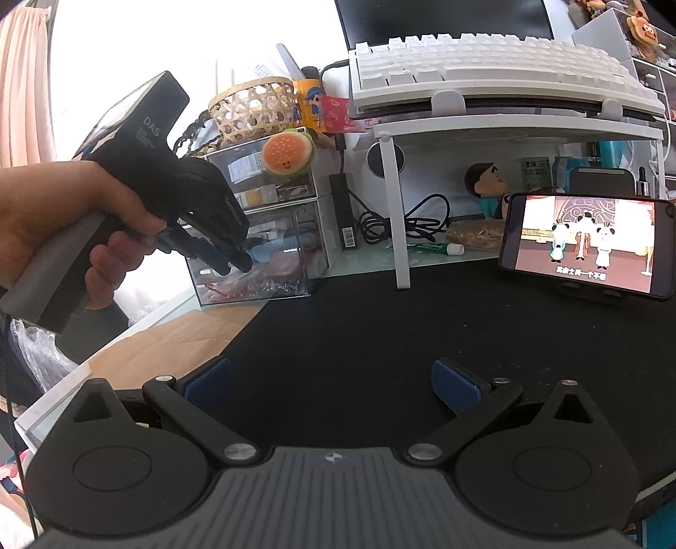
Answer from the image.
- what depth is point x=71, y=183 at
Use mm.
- Around 120 mm.
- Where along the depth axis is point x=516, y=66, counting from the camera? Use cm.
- Around 19.0 cm.
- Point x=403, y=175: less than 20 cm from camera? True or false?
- False.
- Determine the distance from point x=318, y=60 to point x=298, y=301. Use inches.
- Around 16.4 in.
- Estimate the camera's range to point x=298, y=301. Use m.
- Around 0.309 m.
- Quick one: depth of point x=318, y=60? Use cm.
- Around 43.3 cm.
